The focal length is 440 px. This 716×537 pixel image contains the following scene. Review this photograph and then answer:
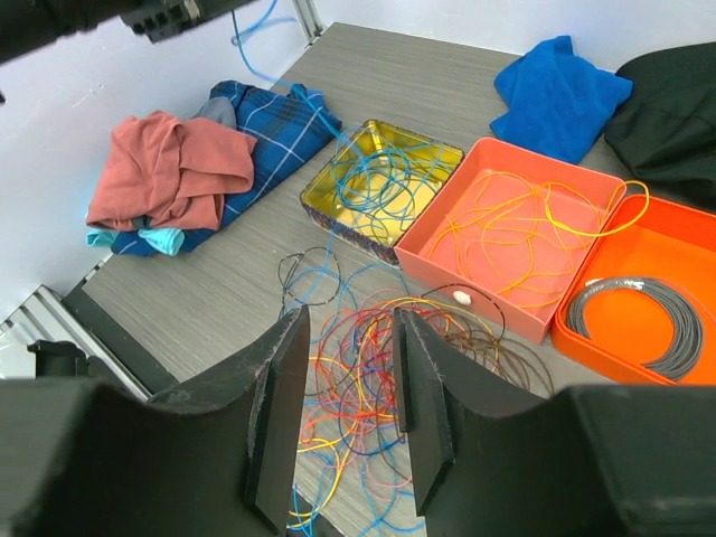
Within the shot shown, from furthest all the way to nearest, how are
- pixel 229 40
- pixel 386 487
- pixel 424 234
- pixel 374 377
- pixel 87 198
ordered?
pixel 229 40
pixel 87 198
pixel 424 234
pixel 374 377
pixel 386 487

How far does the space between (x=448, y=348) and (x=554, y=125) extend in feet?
1.852

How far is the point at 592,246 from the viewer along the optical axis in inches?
17.68

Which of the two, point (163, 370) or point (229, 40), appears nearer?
point (163, 370)

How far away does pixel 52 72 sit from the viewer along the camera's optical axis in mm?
623

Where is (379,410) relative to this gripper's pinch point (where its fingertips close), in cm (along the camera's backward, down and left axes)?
(-32.9, 13.7, -2.5)

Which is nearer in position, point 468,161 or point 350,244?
point 468,161

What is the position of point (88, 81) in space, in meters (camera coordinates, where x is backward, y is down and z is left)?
(-0.661, -0.285, 0.413)

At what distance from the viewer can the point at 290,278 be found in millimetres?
605

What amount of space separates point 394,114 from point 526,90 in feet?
0.680

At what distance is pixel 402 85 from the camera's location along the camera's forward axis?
2.425ft

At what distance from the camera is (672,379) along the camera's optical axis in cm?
41.0

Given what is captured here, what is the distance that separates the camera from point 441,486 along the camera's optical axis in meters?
0.071

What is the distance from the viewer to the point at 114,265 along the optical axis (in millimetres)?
713

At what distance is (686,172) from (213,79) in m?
0.758

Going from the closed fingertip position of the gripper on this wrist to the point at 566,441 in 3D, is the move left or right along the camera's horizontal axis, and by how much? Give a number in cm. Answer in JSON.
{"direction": "right", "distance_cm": 2.0}

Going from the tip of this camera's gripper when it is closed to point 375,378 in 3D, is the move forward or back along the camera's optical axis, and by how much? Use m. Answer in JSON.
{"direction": "forward", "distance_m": 0.348}

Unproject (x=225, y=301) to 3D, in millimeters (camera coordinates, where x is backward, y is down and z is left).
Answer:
(-615, 47, 189)

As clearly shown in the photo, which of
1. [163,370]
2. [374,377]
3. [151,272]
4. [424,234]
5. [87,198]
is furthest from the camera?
[87,198]

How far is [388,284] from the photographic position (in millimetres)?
558

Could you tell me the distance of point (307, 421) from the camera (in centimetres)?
49.9

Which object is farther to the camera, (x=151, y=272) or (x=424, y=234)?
(x=151, y=272)

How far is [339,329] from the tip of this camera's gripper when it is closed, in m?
0.400

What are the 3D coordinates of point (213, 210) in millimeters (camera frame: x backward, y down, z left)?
(-647, -85, 217)

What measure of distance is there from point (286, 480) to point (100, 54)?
2.519 feet

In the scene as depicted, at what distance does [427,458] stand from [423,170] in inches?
22.66

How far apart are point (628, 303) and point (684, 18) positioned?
360mm
